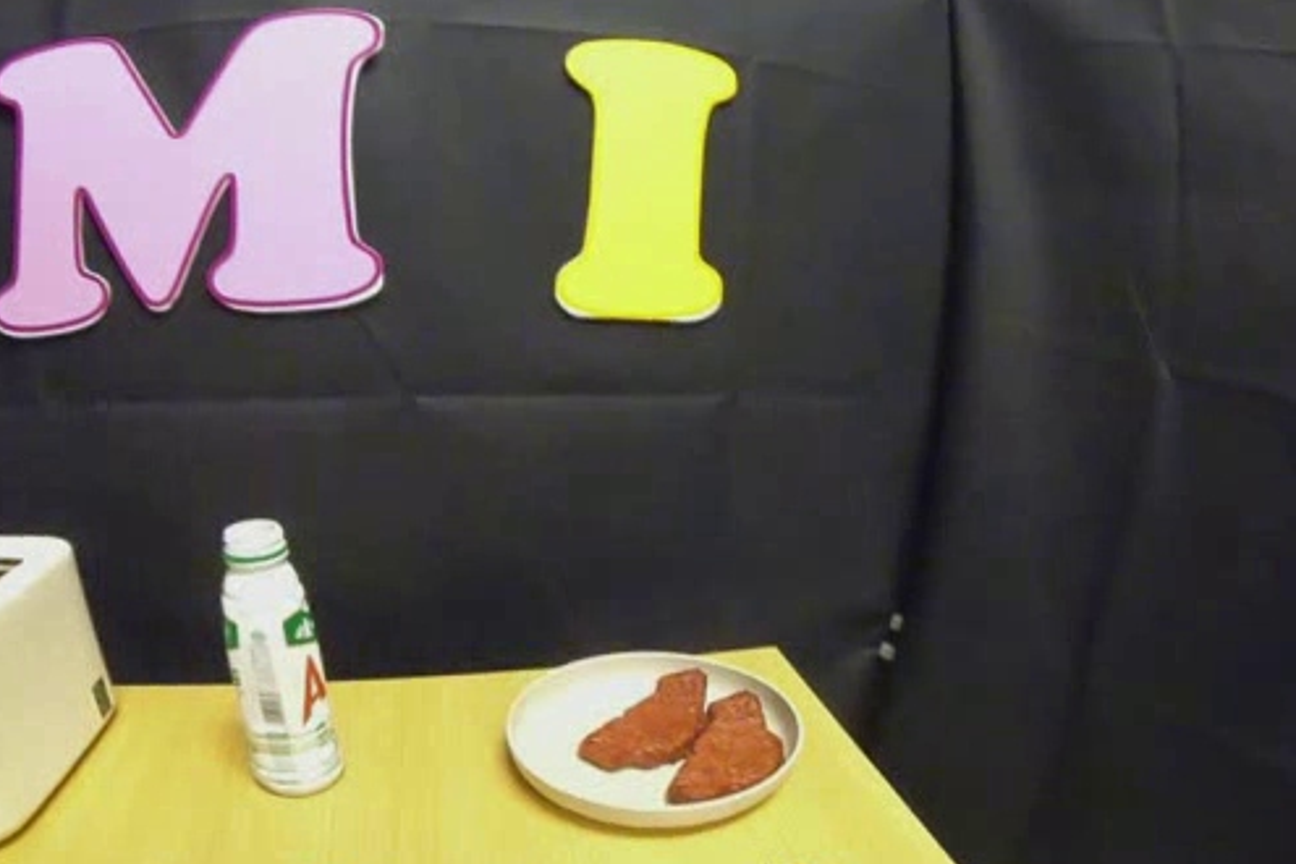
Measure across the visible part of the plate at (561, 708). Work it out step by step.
True size: about 21.1 cm
Edge pixels: (509, 740), (802, 740)
Size in the image = 802 - 509 = 293 px
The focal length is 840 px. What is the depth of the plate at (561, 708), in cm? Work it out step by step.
Depth = focal length * true size / size in the image = 840 * 21.1 / 293 = 60.5 cm
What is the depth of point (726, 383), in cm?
85.8
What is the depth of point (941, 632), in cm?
90.2
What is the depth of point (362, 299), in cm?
74.3
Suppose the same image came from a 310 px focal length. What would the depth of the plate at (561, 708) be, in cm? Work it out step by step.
Depth = focal length * true size / size in the image = 310 * 21.1 / 293 = 22.3 cm
